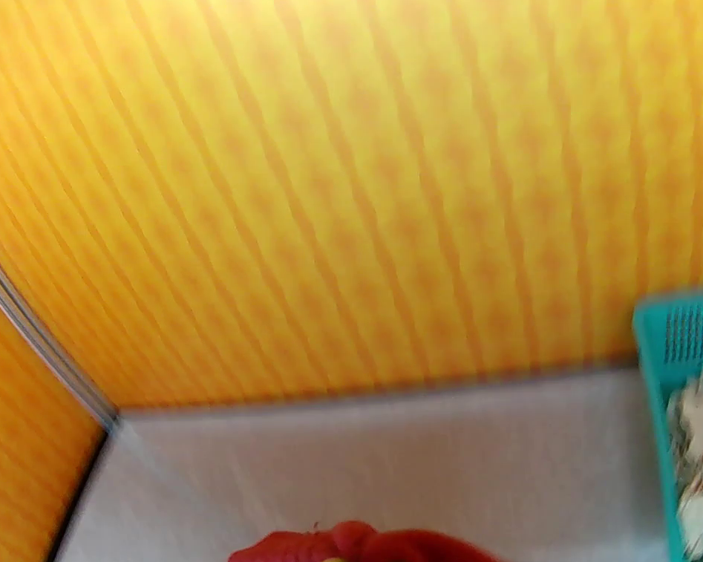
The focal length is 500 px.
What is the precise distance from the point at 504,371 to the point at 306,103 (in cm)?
42.6

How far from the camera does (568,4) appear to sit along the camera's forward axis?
360 millimetres

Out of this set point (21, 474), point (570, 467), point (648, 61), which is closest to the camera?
point (648, 61)

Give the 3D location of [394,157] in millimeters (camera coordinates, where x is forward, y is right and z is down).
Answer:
(489, 43, -124)

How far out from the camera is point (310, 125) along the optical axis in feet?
1.579

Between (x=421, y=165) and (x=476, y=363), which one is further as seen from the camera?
(x=476, y=363)

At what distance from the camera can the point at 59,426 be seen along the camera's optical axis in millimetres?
745

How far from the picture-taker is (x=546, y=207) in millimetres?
491

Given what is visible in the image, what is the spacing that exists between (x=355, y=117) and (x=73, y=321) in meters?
0.574

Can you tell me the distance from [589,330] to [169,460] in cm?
65.9

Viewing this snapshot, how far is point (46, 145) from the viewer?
20.76 inches

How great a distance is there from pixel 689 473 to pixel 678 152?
0.320 meters

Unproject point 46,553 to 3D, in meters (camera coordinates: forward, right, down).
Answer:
(0.642, -0.539, 0.466)

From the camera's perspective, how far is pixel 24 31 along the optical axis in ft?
1.413

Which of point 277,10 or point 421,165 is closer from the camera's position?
point 277,10

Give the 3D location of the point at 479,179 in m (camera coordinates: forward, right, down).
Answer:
(0.487, 0.129, -0.103)

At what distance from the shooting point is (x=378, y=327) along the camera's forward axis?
0.630 m

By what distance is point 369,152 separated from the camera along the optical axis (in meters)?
0.490

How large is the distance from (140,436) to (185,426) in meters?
0.103

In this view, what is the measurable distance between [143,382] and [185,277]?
277 mm

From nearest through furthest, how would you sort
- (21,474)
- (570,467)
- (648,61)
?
(648,61) → (570,467) → (21,474)

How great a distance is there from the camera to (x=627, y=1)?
1.118 feet

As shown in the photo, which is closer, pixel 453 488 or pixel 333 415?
pixel 453 488
